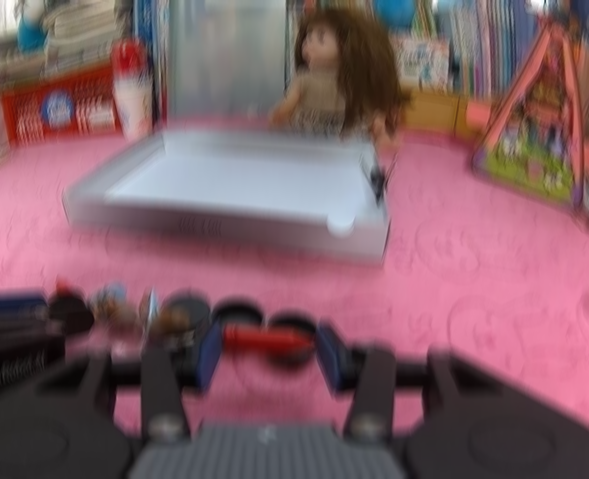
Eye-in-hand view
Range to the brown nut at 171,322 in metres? 0.179
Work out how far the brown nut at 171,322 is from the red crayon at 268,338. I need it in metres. 0.066
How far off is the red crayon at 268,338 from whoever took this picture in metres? 0.145
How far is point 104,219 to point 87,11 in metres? 0.515
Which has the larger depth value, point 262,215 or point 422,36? point 422,36
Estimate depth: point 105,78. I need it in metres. 0.552
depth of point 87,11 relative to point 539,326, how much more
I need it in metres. 0.267
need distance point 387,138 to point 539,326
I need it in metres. 0.367
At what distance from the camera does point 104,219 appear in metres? 0.284
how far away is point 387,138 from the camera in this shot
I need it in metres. 0.499
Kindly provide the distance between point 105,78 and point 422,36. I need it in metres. 0.598
